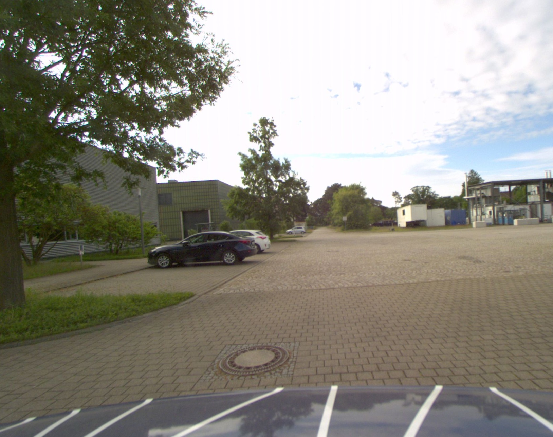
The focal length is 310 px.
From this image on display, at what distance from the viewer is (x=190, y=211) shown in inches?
2269

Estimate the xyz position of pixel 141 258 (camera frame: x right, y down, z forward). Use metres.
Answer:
(-7.40, 2.32, 19.40)

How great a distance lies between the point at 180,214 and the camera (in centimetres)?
5752

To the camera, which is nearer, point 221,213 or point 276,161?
point 276,161

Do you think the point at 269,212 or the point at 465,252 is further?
the point at 269,212

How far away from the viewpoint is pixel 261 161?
32.6 metres

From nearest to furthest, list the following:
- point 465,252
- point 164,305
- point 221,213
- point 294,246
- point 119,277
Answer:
point 164,305 < point 119,277 < point 465,252 < point 294,246 < point 221,213

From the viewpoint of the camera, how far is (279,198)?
1485 inches

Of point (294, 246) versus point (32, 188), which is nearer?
point (32, 188)

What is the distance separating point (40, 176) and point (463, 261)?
12.4m

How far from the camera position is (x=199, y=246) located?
536 inches

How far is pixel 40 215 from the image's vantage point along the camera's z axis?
755 cm

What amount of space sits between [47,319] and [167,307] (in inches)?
73.1

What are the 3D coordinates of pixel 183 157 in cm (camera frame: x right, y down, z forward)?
(-260, -177, 988)

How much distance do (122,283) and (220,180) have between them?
4710cm

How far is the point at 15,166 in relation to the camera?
6652 millimetres

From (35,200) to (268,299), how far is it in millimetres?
4701

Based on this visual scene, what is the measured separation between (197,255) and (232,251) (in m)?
1.46

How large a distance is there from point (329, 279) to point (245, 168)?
25.0 metres

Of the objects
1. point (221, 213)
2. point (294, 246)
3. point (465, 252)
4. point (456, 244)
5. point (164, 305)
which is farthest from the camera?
point (221, 213)

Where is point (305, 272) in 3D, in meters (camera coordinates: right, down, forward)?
(1.08, 1.90, 10.80)

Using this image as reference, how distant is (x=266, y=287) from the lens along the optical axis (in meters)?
8.64

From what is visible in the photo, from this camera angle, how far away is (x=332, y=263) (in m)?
12.7
